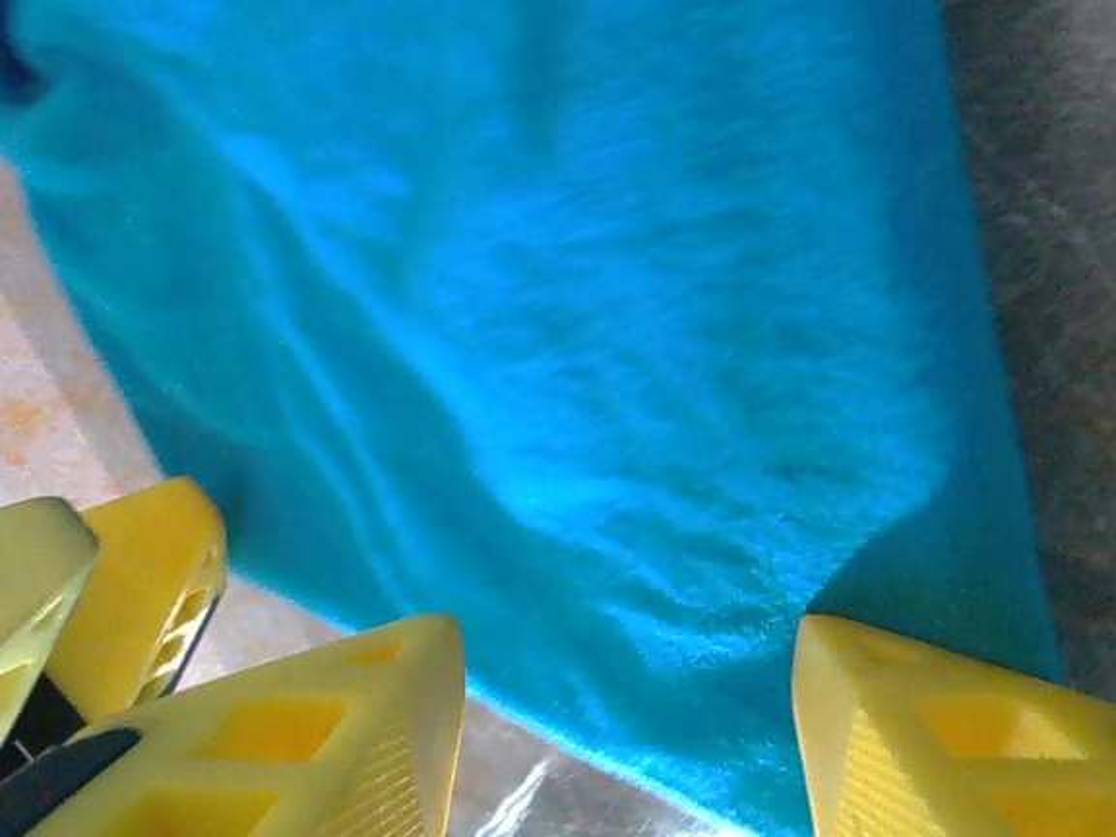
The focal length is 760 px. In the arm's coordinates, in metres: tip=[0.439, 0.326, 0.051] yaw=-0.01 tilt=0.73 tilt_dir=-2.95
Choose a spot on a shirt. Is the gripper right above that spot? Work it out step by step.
Shirt: at (582, 276)
Spot straight below the gripper: (693, 589)
Error right in the image: about -0.020 m
Error up in the image: about 0.040 m
Image right, in the arm's axes = (cos(yaw), sin(yaw)) = (cos(-0.01), sin(-0.01)) = (1.000, -0.010)
Image up, in the arm's axes = (-sin(yaw), cos(yaw)) = (0.010, 1.000)
Move = error right * image right + error up * image up = -0.020 * (1.000, -0.010) + 0.040 * (0.010, 1.000) = (-0.020, 0.040) m
Target = tip + move = (0.439, 0.326) + (-0.020, 0.040) = (0.419, 0.366) m
Distance to move = sqrt((-0.020)^2 + 0.040^2) = 0.045 m
Lined up (within 0.02 m)? 0.045 >= 0.02, so no
